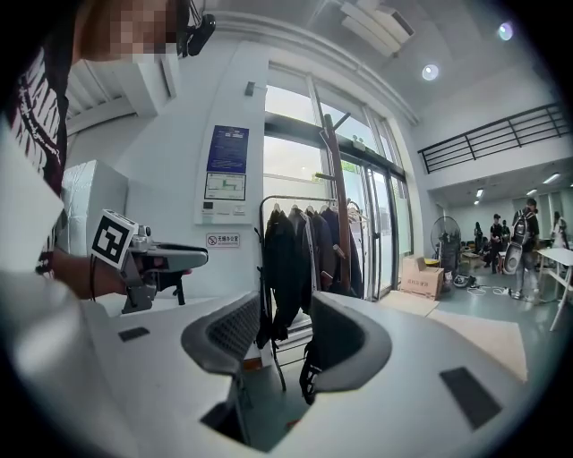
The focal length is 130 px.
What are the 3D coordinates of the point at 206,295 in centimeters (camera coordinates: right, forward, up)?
(-58.7, 84.2, -50.1)

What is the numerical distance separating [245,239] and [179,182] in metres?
0.663

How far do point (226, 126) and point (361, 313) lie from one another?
1.386 m

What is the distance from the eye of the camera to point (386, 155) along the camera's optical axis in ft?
8.357

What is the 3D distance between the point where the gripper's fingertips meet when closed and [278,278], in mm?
814

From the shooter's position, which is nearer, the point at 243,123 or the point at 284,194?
the point at 243,123

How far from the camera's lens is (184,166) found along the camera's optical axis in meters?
0.828

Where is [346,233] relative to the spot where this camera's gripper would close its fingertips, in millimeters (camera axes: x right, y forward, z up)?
(210, 331, 31)

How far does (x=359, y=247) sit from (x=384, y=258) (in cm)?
130.9

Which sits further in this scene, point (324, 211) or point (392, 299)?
point (392, 299)

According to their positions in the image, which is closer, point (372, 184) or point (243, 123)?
point (243, 123)

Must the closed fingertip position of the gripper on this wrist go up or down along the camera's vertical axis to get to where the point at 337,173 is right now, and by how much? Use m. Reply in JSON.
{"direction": "up", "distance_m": 0.248}

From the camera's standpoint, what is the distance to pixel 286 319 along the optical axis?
0.785m

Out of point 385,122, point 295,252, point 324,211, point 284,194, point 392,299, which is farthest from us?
point 385,122

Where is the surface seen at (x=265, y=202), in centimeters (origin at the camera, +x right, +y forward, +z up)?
(-16.8, 105.4, 19.7)

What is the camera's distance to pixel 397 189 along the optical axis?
8.366 feet

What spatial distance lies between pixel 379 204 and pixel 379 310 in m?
2.652

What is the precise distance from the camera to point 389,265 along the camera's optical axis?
2181 mm

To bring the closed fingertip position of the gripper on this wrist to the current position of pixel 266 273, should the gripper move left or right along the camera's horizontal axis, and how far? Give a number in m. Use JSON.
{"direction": "left", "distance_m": 0.140}

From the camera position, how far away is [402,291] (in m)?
2.010

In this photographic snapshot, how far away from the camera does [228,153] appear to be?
943 millimetres

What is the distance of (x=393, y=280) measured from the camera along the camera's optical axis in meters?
2.191

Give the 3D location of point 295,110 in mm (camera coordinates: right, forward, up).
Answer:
(130, 1701, 1809)

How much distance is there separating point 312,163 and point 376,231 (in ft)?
4.867

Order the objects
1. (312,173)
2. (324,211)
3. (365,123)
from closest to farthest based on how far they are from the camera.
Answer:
(324,211) → (312,173) → (365,123)

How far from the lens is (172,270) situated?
17.9 cm

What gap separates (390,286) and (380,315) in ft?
10.246
